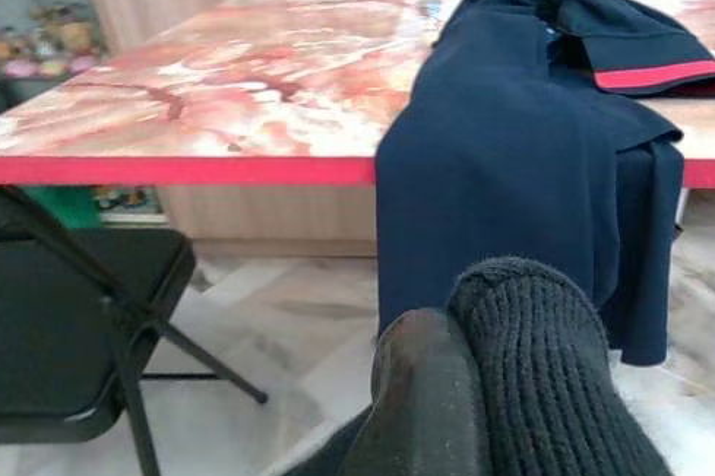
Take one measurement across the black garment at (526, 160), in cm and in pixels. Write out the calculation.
Real span ≈ 16.2 cm
Edges: (391, 127), (675, 198)
Span in the image = √((675 − 391)² + (198 − 127)²) = 293 px
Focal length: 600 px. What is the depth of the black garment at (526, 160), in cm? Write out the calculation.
Depth = focal length × real span ÷ span in the image = 600 × 16.2 ÷ 293 = 33.2 cm
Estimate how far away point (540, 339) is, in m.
0.072
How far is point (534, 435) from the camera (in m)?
0.060
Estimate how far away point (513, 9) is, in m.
0.460
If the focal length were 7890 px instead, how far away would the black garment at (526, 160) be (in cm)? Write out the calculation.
Depth = focal length × real span ÷ span in the image = 7890 × 16.2 ÷ 293 = 436.2 cm
